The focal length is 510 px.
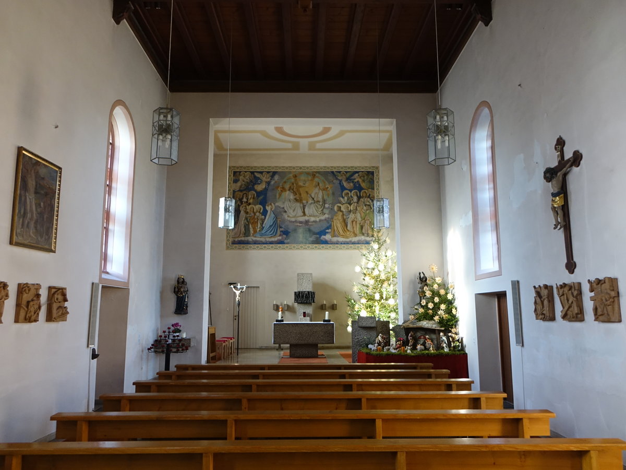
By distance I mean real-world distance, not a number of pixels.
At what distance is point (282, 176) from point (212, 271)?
3.90m

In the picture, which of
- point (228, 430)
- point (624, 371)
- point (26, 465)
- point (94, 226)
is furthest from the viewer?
point (94, 226)

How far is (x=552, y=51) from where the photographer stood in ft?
20.3

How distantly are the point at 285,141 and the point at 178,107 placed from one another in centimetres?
473

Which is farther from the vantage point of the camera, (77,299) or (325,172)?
(325,172)

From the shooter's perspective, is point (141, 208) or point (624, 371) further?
point (141, 208)

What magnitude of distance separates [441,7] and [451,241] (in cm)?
460

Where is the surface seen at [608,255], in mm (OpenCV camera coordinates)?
(2915, 198, 5012)

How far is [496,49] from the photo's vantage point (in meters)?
8.12

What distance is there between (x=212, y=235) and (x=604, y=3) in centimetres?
1341

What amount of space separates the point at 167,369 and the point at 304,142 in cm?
866

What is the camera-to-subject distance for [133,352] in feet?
30.5

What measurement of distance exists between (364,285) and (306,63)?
6.05m

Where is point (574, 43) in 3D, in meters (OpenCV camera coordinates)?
(2.91, -2.13, 5.65)

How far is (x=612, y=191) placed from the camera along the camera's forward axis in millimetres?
4918

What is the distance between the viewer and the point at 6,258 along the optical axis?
17.3 ft

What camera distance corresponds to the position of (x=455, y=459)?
2.91 metres

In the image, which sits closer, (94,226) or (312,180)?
(94,226)

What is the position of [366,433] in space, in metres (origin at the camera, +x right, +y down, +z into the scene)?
(0.39, 1.43, 3.66)

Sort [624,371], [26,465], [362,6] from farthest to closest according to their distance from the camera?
[362,6], [624,371], [26,465]

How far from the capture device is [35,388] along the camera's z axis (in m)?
5.84

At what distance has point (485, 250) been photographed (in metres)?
9.05

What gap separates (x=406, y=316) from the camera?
11.1m
